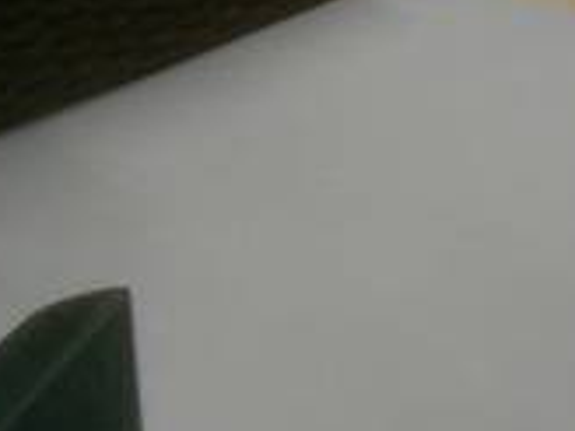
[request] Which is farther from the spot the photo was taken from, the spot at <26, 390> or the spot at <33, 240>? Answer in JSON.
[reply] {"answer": "spot at <33, 240>"}
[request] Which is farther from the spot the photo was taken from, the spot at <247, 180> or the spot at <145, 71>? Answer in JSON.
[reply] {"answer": "spot at <145, 71>"}
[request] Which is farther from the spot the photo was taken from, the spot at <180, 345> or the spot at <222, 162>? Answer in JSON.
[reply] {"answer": "spot at <222, 162>"}
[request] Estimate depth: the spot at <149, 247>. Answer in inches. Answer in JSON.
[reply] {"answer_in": 13.2}
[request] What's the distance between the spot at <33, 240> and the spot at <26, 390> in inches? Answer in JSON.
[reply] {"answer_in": 11.2}
